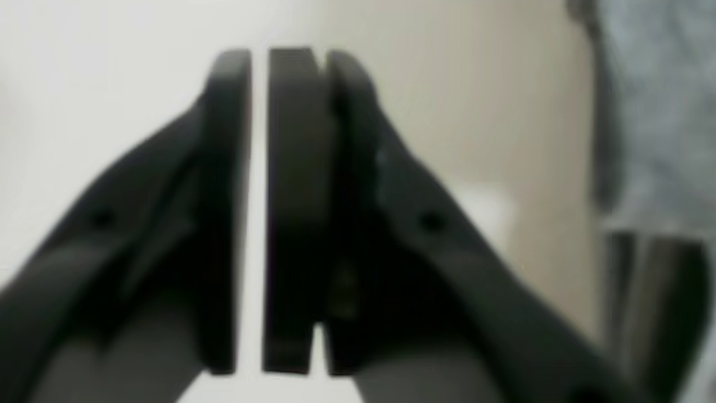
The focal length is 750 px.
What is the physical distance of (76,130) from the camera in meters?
0.19

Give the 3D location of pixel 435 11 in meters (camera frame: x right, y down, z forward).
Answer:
(0.018, -0.046, 0.183)

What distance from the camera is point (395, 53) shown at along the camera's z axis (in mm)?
184

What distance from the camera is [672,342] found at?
0.538 feet

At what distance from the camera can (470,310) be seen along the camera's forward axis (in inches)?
2.91

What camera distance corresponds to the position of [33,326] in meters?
0.07

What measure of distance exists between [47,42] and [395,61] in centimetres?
9.0

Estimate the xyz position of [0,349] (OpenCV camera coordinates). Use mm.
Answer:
(-31, 13, 63)

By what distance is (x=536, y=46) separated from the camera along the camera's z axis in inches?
7.18

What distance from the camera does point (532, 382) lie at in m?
0.07

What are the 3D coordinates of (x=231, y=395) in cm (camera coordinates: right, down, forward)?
(-3.2, 4.8, 18.6)

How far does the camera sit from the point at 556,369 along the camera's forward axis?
0.225 feet

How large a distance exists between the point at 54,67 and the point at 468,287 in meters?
0.15

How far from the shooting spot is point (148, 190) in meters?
0.09
